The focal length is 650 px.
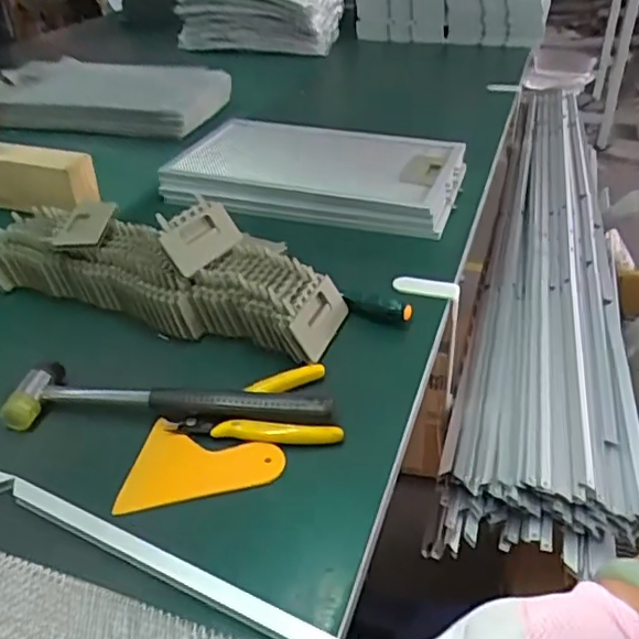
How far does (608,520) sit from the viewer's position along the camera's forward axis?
56.5 cm

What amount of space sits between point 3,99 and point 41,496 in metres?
0.85

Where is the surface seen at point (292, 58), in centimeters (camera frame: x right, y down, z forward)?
(-6.5, -62.9, 157.2)

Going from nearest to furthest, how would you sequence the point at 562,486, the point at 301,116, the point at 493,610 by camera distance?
the point at 493,610, the point at 562,486, the point at 301,116

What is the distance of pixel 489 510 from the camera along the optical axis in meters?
0.60

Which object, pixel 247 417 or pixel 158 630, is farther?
pixel 247 417

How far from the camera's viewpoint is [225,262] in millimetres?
575

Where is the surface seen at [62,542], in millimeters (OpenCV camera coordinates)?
(-157, 136, 397)

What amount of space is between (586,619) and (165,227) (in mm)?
414

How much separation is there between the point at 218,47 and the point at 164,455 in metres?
1.47

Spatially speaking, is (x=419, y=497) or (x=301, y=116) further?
(x=301, y=116)

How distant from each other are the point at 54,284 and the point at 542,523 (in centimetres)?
49.6

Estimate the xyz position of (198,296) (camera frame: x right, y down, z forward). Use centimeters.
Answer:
(-10.1, -1.9, 54.7)

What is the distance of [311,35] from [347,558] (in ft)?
4.09

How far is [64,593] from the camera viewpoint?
0.35 metres

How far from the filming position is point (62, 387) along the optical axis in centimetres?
49.4

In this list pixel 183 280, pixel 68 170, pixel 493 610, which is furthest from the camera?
pixel 68 170

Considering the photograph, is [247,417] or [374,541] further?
[247,417]

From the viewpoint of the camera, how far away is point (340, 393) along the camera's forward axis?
0.50 meters

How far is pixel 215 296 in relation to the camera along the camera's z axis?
0.54m

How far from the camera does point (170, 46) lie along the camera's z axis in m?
1.59

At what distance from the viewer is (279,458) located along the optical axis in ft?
1.45

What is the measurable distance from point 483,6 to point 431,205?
0.80m
